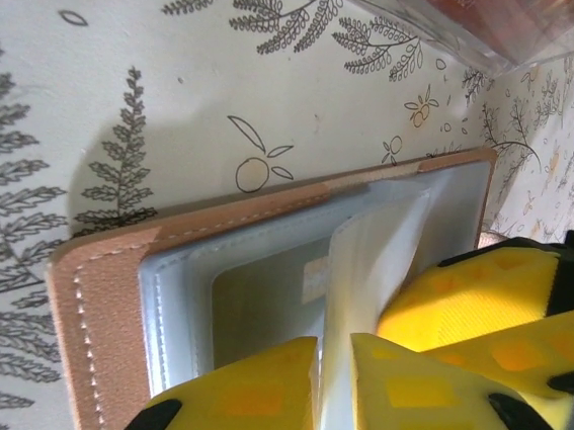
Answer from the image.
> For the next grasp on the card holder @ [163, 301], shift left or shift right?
Left
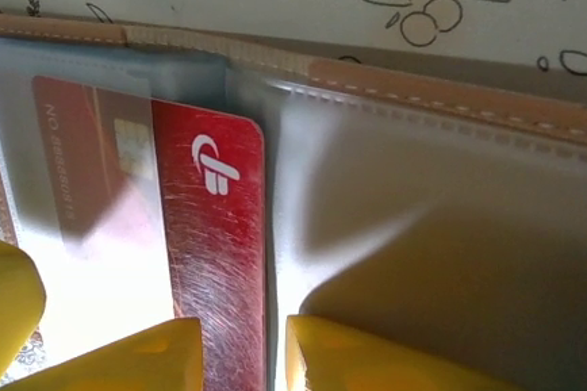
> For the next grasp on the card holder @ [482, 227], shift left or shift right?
Right
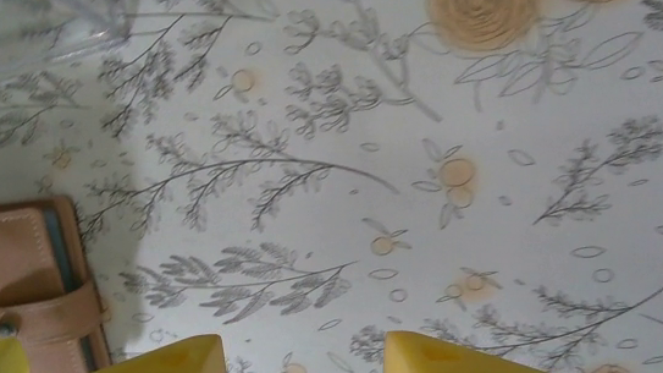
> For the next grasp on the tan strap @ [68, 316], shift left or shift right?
Left
